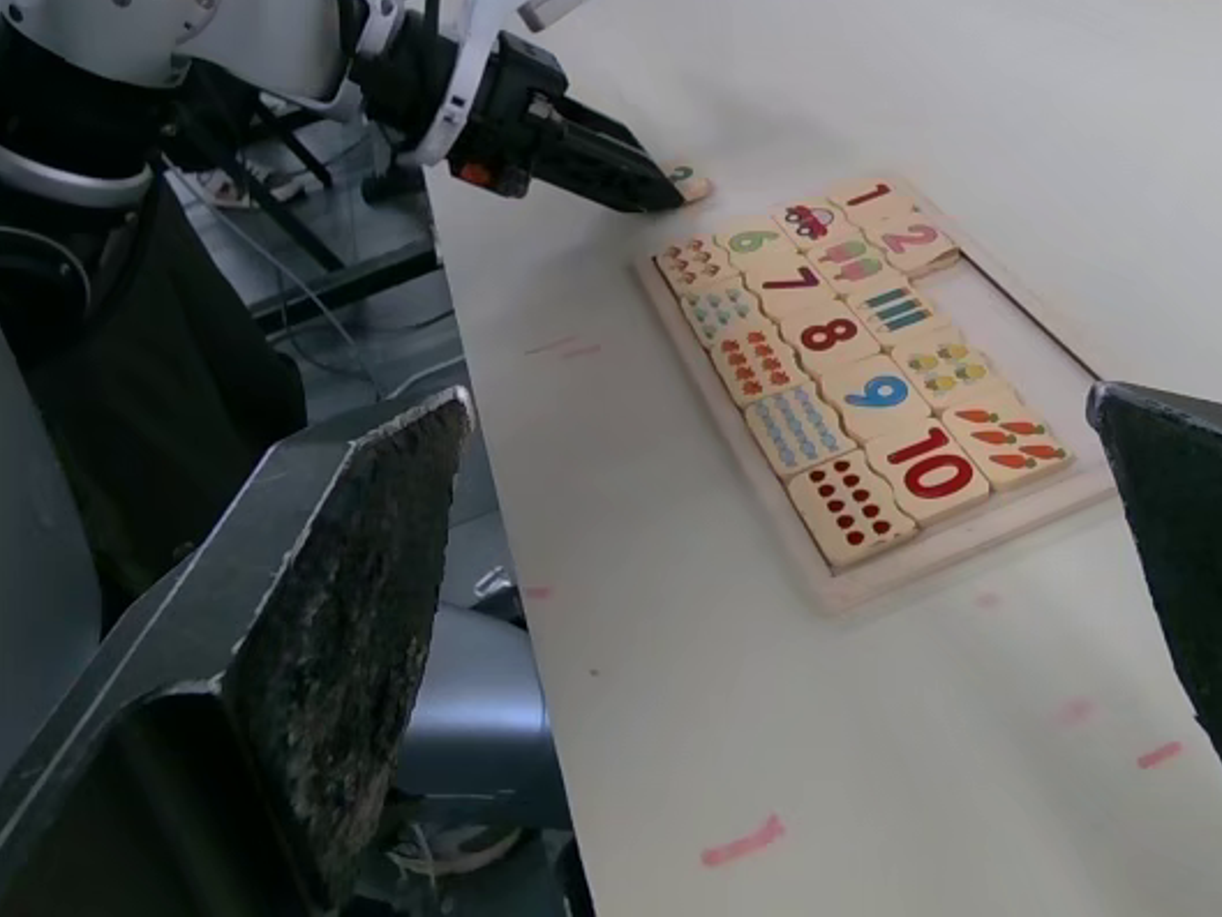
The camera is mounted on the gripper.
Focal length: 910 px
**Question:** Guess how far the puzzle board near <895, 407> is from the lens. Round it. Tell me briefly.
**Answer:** The puzzle board near <895, 407> sits 30 centimeters from the camera.

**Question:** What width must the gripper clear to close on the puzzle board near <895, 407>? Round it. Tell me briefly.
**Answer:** The estimated width of the puzzle board near <895, 407> is 12 centimeters.

